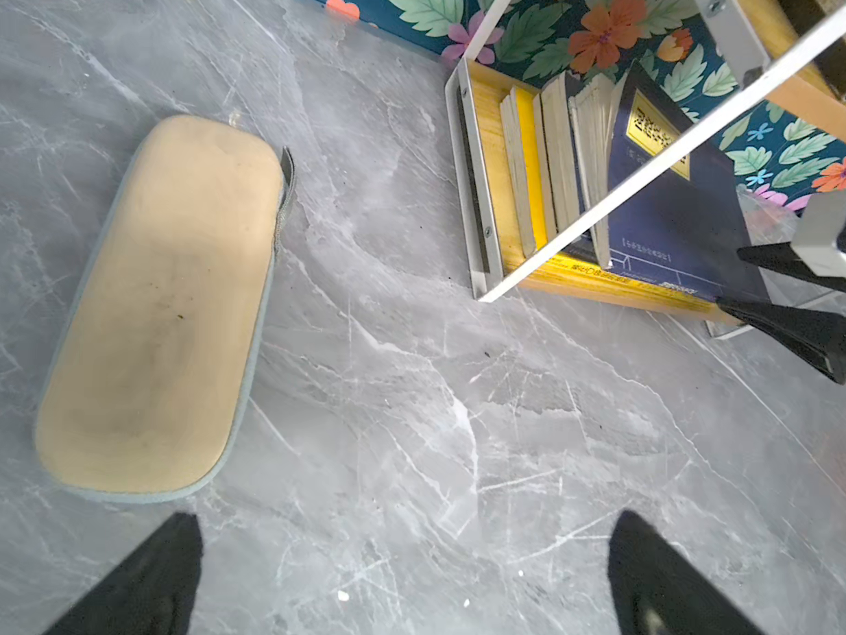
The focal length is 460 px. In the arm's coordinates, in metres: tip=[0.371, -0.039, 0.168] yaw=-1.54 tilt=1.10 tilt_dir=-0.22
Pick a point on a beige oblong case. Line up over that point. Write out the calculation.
Beige oblong case: at (149, 381)
Spot straight below the gripper: (258, 573)
Error right in the picture ≈ -0.060 m
Error up in the picture ≈ 0.060 m
Picture right, in the arm's axes = (cos(yaw), sin(yaw)) = (cos(-1.54), sin(-1.54)) = (0.031, -1.000)
Picture up, in the arm's axes = (-sin(yaw), cos(yaw)) = (1.000, 0.031)
Move = error right · picture right + error up · picture up = -0.060 · (0.031, -1.000) + 0.060 · (1.000, 0.031) = (0.058, 0.062) m
Goal = tip + move = (0.371, -0.039) + (0.058, 0.062) = (0.429, 0.023) m
Distance to move = √(0.058² + 0.062²) = 0.085 m
Lined up to begin with (within 0.02 m)? 0.085 ≥ 0.02, so no
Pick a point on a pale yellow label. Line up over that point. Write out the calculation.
Pale yellow label: at (652, 132)
Spot straight below the gripper: (258, 573)
Error right in the picture ≈ 0.216 m
Error up in the picture ≈ 0.251 m
Picture right, in the arm's axes = (cos(yaw), sin(yaw)) = (cos(-1.54), sin(-1.54)) = (0.031, -1.000)
Picture up, in the arm's axes = (-sin(yaw), cos(yaw)) = (1.000, 0.031)
Move = error right · picture right + error up · picture up = 0.216 · (0.031, -1.000) + 0.251 · (1.000, 0.031) = (0.258, -0.208) m
Goal = tip + move = (0.371, -0.039) + (0.258, -0.208) = (0.629, -0.247) m
Distance to move = √(0.258² + (-0.208)²) = 0.331 m
Lined up to begin with (within 0.02 m)? 0.331 ≥ 0.02, so no
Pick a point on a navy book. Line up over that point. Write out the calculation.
Navy book: at (679, 235)
Spot straight below the gripper: (258, 573)
Error right in the picture ≈ 0.255 m
Error up in the picture ≈ 0.197 m
Picture right, in the arm's axes = (cos(yaw), sin(yaw)) = (cos(-1.54), sin(-1.54)) = (0.031, -1.000)
Picture up, in the arm's axes = (-sin(yaw), cos(yaw)) = (1.000, 0.031)
Move = error right · picture right + error up · picture up = 0.255 · (0.031, -1.000) + 0.197 · (1.000, 0.031) = (0.205, -0.249) m
Goal = tip + move = (0.371, -0.039) + (0.205, -0.249) = (0.576, -0.288) m
Distance to move = √(0.205² + (-0.249)²) = 0.323 m
Lined up to begin with (within 0.02 m)? 0.323 ≥ 0.02, so no
